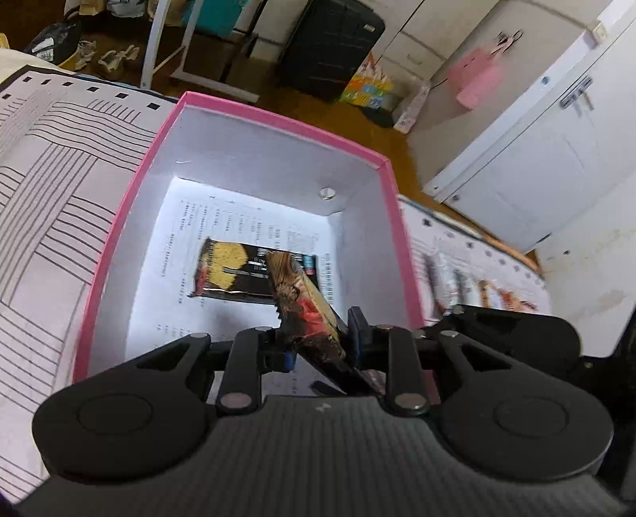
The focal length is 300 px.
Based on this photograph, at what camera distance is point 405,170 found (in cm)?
142.2

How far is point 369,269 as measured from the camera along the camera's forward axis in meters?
0.276

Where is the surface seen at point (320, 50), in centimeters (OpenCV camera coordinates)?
(0.2, -88.5, 114.5)

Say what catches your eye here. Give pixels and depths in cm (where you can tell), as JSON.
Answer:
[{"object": "printed sheet", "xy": [223, 322], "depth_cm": 23.7}, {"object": "flat packet", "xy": [238, 273], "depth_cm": 25.3}, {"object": "striped bedspread", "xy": [59, 179]}, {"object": "pink box", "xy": [131, 198], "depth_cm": 14.6}]

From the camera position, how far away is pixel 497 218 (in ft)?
4.787

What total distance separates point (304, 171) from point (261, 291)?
0.126 metres

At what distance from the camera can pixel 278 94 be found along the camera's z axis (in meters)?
1.248

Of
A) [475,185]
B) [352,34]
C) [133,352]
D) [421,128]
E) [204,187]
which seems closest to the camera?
[133,352]

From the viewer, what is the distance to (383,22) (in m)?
1.038

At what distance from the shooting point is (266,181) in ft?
0.988

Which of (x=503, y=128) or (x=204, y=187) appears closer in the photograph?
(x=204, y=187)

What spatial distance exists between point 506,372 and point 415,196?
1372 millimetres

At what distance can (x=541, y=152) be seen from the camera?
3.505 feet

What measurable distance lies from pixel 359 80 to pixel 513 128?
32.31 inches

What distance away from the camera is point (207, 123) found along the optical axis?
0.232m

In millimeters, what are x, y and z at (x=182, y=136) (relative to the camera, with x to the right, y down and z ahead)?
(-125, -98, 236)

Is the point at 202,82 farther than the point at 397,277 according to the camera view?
Yes

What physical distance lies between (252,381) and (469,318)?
0.136 meters
